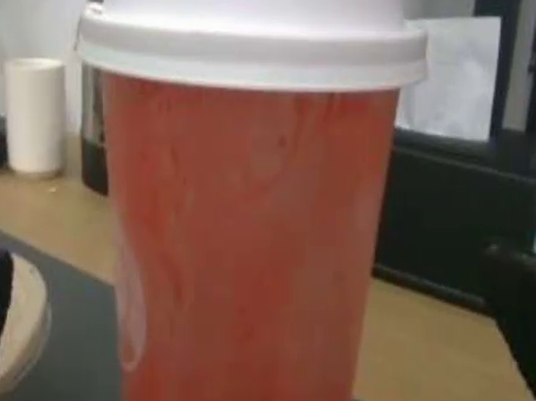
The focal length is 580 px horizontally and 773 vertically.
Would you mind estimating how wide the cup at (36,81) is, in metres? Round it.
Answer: Best guess: 0.07 metres.
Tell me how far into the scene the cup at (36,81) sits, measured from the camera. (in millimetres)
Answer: Approximately 666 millimetres.
